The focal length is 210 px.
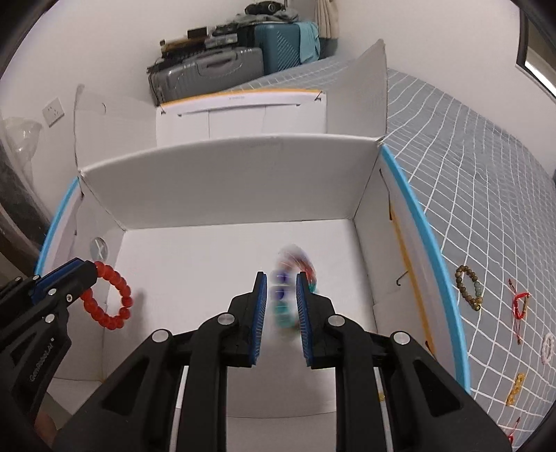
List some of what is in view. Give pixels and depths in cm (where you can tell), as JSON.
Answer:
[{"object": "red bead bracelet", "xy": [111, 298]}, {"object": "open white cardboard box", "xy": [229, 181], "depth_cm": 20.4}, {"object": "grey checked bed", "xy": [468, 181]}, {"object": "red cord", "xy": [519, 302]}, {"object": "multicoloured bead bracelet", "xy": [290, 278]}, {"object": "brown bead bracelet", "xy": [468, 286]}]

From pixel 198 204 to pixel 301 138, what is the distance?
136mm

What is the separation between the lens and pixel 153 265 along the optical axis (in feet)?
0.746

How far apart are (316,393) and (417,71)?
125.2cm

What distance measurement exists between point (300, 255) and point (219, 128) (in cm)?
29.0

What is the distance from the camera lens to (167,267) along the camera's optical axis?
227 mm

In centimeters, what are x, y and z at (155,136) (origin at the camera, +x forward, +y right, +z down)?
(35.3, -26.4, -18.4)

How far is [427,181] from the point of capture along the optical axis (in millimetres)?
344

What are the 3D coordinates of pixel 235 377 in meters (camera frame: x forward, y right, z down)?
(0.162, -0.046, 0.143)

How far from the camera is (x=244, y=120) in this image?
364mm

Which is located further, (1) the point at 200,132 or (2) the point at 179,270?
(1) the point at 200,132

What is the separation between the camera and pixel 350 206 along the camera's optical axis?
246 millimetres

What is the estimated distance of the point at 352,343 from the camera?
0.062 meters

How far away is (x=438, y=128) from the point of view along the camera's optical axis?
1.721ft

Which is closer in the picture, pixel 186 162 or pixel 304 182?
pixel 186 162

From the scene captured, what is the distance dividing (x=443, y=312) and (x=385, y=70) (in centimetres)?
21.0

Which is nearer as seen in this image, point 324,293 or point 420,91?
point 324,293

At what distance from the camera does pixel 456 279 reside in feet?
0.707
